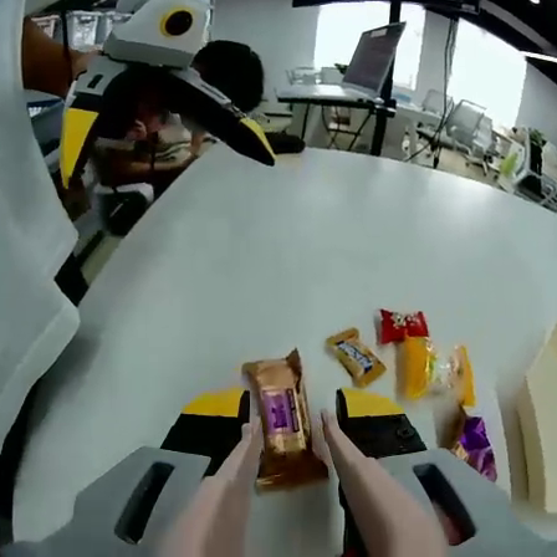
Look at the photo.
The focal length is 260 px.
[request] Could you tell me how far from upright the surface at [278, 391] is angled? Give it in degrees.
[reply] 77
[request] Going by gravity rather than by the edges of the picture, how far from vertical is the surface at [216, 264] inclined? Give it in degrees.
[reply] 90
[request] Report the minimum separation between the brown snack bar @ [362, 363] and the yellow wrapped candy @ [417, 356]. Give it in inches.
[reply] 0.5
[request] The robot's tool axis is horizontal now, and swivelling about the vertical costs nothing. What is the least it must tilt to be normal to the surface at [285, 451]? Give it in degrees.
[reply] 72
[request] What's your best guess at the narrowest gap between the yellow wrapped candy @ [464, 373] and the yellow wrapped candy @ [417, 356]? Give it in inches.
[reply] 0.7
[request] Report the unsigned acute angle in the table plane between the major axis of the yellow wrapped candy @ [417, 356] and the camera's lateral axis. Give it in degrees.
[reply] 79
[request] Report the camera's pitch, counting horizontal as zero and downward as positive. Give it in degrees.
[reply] 47
